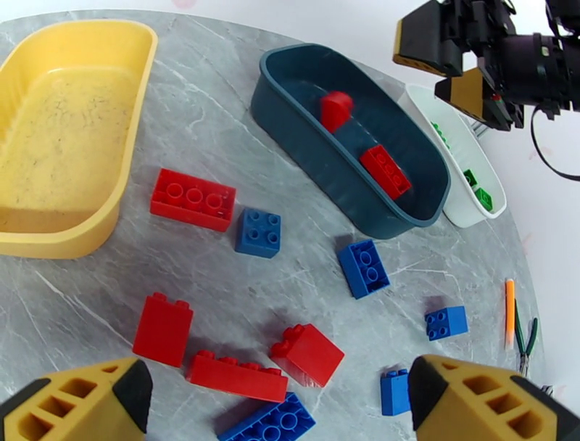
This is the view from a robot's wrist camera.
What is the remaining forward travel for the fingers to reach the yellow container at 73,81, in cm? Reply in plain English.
Moving straight along its axis, the tool tip reaches the level of the yellow container at 73,81 after 22.9 centimetres.
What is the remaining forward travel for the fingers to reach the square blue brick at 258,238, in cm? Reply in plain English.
Moving straight along its axis, the tool tip reaches the level of the square blue brick at 258,238 after 14.6 centimetres.
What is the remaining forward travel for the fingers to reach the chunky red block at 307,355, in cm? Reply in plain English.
Moving straight along its axis, the tool tip reaches the level of the chunky red block at 307,355 after 7.8 centimetres.
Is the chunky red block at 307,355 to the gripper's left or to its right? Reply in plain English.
With the gripper as reference, the chunky red block at 307,355 sits to the right.
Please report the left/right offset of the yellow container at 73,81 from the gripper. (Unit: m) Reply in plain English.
For the fingers to line up with the yellow container at 73,81, the hand should shift 0.227 metres left.
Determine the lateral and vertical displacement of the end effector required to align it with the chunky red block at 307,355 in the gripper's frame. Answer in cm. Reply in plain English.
In the gripper's own frame, pointing the fingers straight at the chunky red block at 307,355 calls for a shift of 1.6 centimetres right and 8.6 centimetres down.
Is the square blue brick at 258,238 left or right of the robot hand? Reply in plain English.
To line up with the square blue brick at 258,238, the gripper must shift left.
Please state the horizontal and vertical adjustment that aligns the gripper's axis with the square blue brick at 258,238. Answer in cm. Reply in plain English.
The sideways and vertical offset from the gripper's axis to the square blue brick at 258,238 is 1.9 centimetres left and 3.1 centimetres down.
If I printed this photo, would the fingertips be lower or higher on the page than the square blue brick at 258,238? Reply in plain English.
The fingertips are lower in the photo.
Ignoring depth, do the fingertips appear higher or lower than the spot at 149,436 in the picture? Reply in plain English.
In the picture, the fingertips appear higher than the spot at 149,436.
